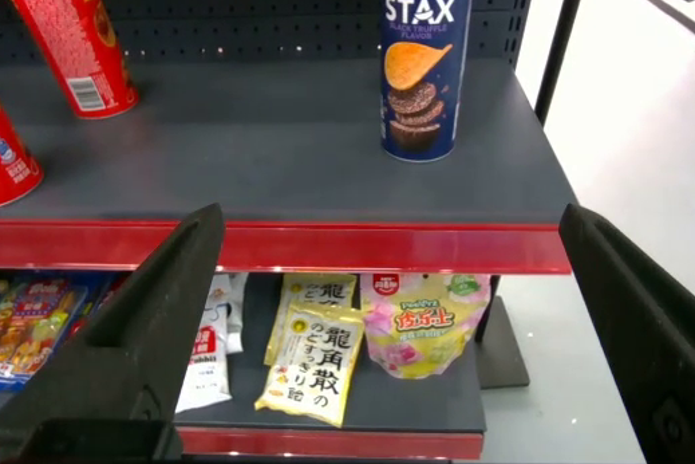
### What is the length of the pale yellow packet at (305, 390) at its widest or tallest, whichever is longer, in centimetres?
19.0 cm

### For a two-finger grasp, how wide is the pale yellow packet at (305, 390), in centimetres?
12.3 cm

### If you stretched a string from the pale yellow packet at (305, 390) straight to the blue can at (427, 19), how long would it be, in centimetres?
54.8 cm

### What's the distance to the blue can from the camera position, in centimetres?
30.1 cm

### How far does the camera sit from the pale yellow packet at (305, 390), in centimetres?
66.9 cm

